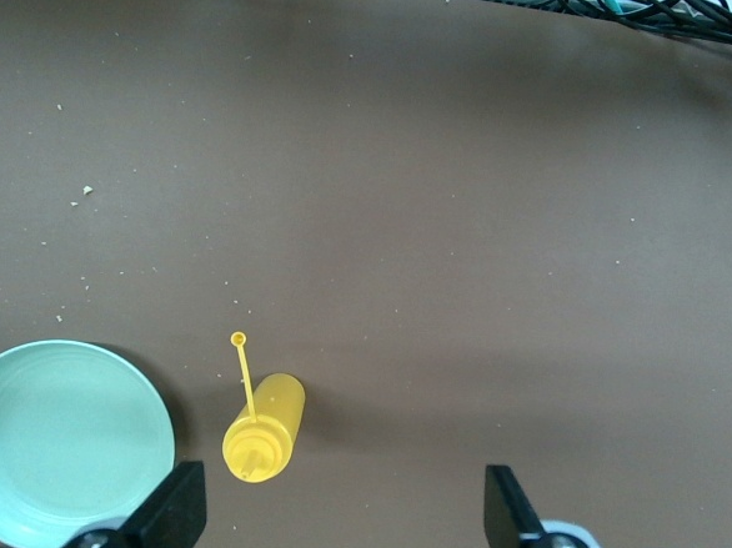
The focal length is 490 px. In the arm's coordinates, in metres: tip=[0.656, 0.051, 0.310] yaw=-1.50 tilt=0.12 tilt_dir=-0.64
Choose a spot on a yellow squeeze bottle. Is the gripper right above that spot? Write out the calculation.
Yellow squeeze bottle: at (260, 438)
Going straight down, the gripper lands at: (343, 353)
Error right in the image ≈ -0.058 m
Error up in the image ≈ -0.037 m
Image right, in the arm's axes = (cos(yaw), sin(yaw)) = (cos(-1.50), sin(-1.50)) = (0.071, -0.997)
Image up, in the arm's axes = (-sin(yaw), cos(yaw)) = (0.997, 0.071)
Move = error right × image right + error up × image up = -0.058 × (0.071, -0.997) + (-0.037) × (0.997, 0.071) = (-0.041, 0.055) m
Target = tip + move = (0.656, 0.051) + (-0.041, 0.055) = (0.615, 0.106) m
Length of the move = √((-0.041)² + 0.055²) = 0.069 m
Lined up (within 0.02 m)? 0.069 ≥ 0.02, so no
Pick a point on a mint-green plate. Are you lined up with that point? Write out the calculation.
Mint-green plate: at (76, 448)
Going straight down, the gripper lands at: (343, 353)
Error right in the image ≈ -0.254 m
Error up in the image ≈ -0.084 m
Image right, in the arm's axes = (cos(yaw), sin(yaw)) = (cos(-1.50), sin(-1.50)) = (0.071, -0.997)
Image up, in the arm's axes = (-sin(yaw), cos(yaw)) = (0.997, 0.071)
Move = error right × image right + error up × image up = -0.254 × (0.071, -0.997) + (-0.084) × (0.997, 0.071) = (-0.102, 0.247) m
Target = tip + move = (0.656, 0.051) + (-0.102, 0.247) = (0.554, 0.298) m
Length of the move = √((-0.102)² + 0.247²) = 0.267 m
Lined up (within 0.02 m)? 0.267 ≥ 0.02, so no
